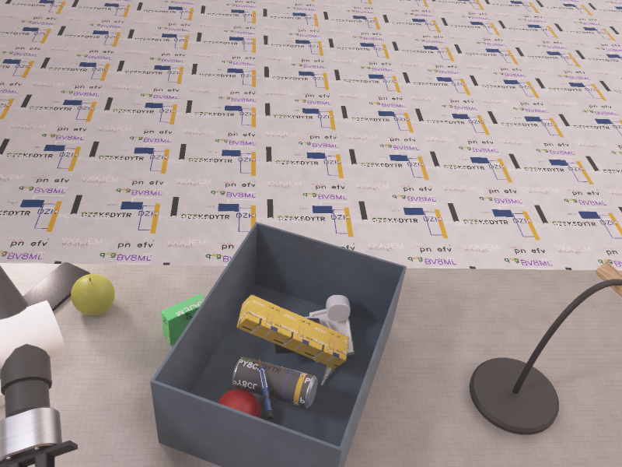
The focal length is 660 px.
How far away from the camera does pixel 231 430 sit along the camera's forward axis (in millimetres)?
984

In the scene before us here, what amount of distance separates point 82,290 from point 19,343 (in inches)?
15.95

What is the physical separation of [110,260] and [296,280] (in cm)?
116.6

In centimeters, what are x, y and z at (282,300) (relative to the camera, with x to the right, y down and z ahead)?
(-5.8, 13.6, 134.4)

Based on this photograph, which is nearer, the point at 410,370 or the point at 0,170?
the point at 410,370

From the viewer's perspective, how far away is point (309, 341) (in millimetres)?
1107

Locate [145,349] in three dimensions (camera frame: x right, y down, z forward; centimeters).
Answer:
(-30.9, 21.7, 122.7)

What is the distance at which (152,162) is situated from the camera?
2.719 meters

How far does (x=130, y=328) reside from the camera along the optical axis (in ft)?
4.138

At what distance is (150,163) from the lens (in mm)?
2710

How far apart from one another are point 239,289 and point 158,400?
32.3cm

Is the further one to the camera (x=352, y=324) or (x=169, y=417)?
(x=352, y=324)

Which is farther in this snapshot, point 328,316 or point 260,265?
point 260,265

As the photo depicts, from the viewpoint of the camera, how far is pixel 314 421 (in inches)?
44.80

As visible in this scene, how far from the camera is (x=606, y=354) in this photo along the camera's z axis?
1308 millimetres

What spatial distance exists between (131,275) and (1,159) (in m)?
1.604

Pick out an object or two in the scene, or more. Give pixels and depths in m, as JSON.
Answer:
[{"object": "can", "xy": [276, 382], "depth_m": 1.060}, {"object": "charger", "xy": [337, 307], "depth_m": 1.226}, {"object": "phone", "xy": [56, 286], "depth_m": 1.317}, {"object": "box", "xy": [292, 331], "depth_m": 1.100}]

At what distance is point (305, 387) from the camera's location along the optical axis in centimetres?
104.9
